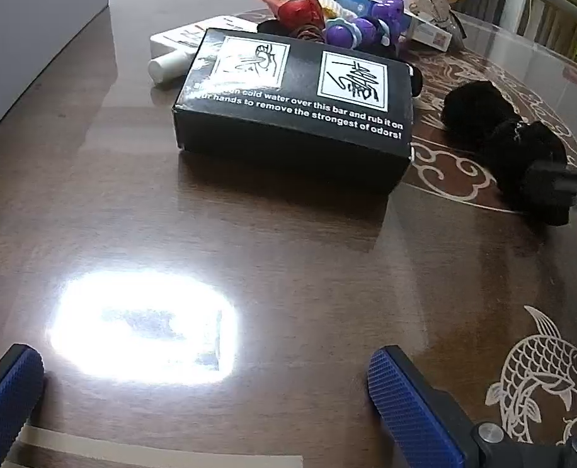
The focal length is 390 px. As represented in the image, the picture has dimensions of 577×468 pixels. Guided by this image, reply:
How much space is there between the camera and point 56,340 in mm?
106

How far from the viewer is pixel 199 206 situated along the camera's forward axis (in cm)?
15.4

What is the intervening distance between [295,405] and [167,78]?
0.198 m

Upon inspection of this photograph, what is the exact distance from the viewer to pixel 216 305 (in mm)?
126

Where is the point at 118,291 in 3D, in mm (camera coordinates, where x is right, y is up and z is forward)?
(-58, -20, 122)

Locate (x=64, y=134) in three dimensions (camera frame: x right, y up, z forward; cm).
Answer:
(-11.6, 5.4, 17.5)

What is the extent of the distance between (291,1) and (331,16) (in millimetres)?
41

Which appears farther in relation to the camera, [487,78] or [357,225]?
[487,78]

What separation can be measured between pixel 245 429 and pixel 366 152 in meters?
0.110

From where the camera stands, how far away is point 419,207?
17.6cm

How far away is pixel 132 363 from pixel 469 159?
0.206 meters

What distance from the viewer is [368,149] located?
150 mm

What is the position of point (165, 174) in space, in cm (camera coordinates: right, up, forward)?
(-5.4, 2.7, 16.4)

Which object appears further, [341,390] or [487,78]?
[487,78]

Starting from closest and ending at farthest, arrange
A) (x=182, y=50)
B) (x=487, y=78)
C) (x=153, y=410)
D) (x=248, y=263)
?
(x=153, y=410) → (x=248, y=263) → (x=182, y=50) → (x=487, y=78)

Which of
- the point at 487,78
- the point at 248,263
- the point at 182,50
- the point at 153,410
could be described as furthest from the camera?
the point at 487,78

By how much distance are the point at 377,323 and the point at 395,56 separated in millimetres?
184

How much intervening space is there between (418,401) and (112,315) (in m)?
0.097

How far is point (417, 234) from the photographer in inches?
6.47

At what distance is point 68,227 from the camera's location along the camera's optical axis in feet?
0.446

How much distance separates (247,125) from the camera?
15.1cm

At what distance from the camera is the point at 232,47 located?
0.162 m

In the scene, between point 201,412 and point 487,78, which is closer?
point 201,412
